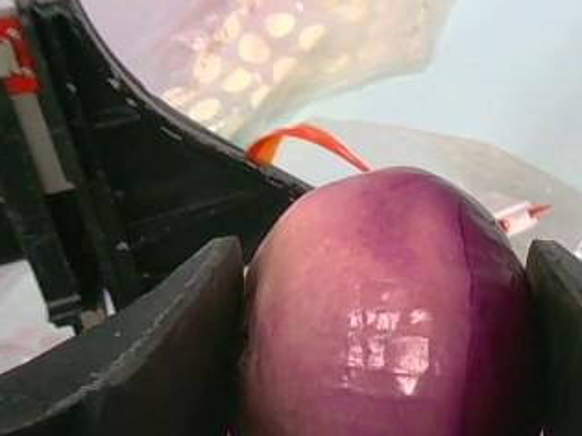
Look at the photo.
Question: Camera distance of the purple onion @ 387,374, in cm?
Answer: Roughly 10.8 centimetres.

Question: Depth to the point at 257,350, please. Give it in cm.
Answer: Looks like 12.4 centimetres.

Question: Roughly how far is the purple onion @ 387,374 from the point at 414,274 in the actual scene, in cm?
Answer: Just about 1.6 centimetres.

Question: the depth at the point at 167,169, in cm?
Answer: Looks like 23.5 centimetres.

Question: From this vantage point, how far off is the point at 414,274, in cm?
Answer: 11.3 centimetres or so.

